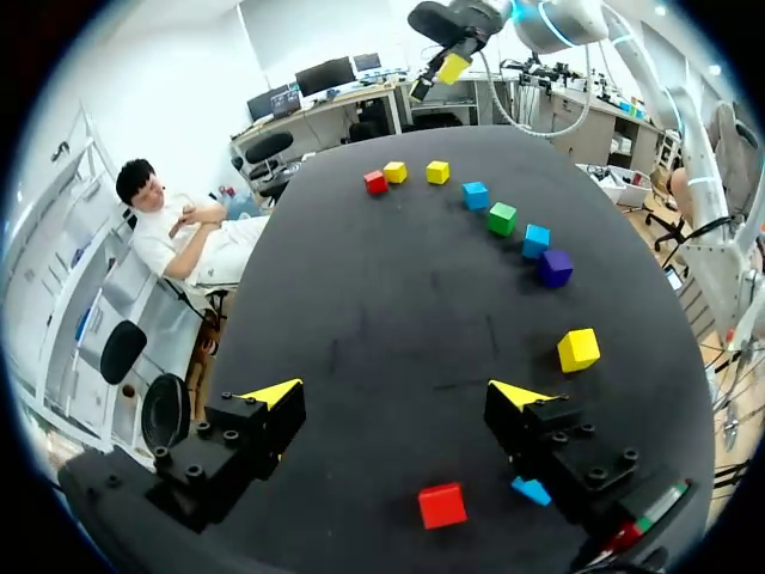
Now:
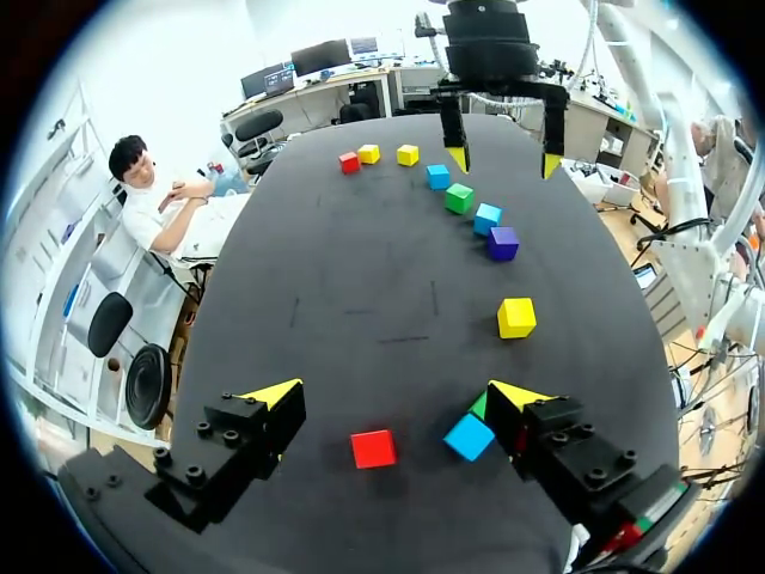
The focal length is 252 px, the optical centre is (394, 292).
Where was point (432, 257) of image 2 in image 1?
[482, 287]
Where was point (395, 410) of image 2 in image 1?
[458, 461]
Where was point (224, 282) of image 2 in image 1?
[245, 319]
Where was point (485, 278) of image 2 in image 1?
[541, 307]
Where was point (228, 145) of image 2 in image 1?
[239, 168]
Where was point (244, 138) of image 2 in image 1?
[254, 160]
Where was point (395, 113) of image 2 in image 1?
[404, 129]
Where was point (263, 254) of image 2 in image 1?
[289, 286]
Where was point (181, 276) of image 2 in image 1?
[196, 302]
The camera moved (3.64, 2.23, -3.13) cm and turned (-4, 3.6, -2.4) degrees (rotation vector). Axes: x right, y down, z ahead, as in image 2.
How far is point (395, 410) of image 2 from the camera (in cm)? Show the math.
In image 1: (458, 461)
Lens distortion: too large to triangulate
Estimated depth ≈ 21.6 cm
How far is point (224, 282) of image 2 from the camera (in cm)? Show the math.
In image 1: (245, 319)
Lens distortion: too large to triangulate
Estimated depth ≈ 32.8 cm
